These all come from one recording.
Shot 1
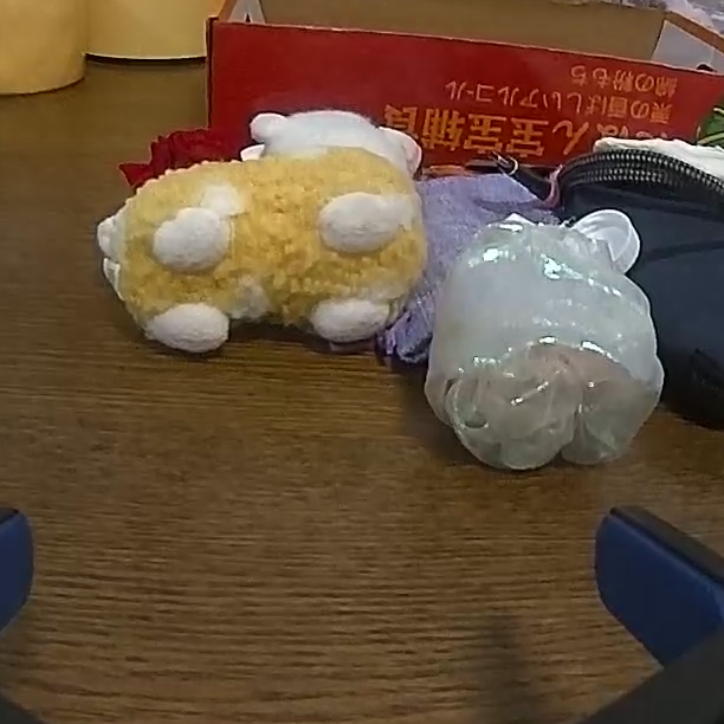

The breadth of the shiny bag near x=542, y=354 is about 6.0 centimetres.
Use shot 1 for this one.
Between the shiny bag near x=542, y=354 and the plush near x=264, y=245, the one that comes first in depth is the shiny bag.
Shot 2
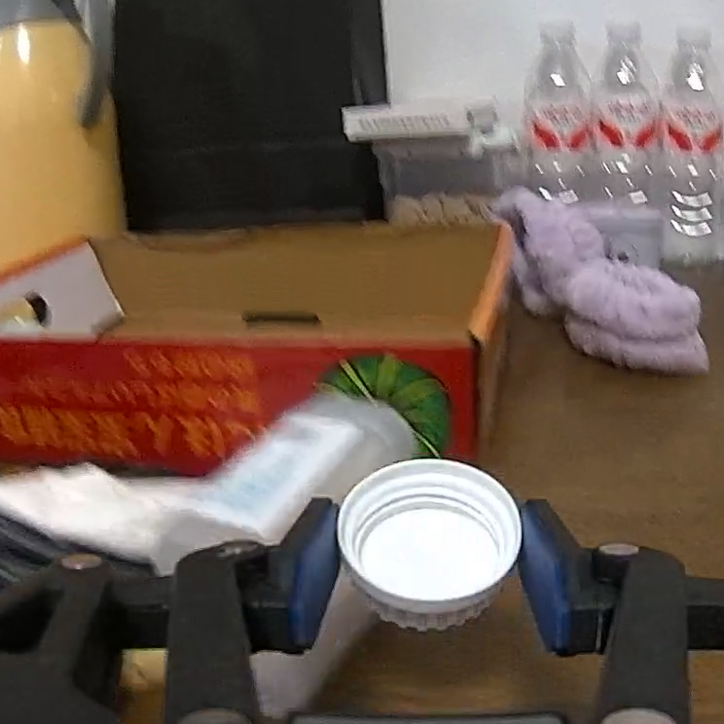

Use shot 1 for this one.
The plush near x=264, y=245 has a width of 10.4 centimetres.
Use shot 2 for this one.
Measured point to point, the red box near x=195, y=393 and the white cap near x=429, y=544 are 18.6 centimetres apart.
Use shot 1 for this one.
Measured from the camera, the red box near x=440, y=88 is 42.1 centimetres away.
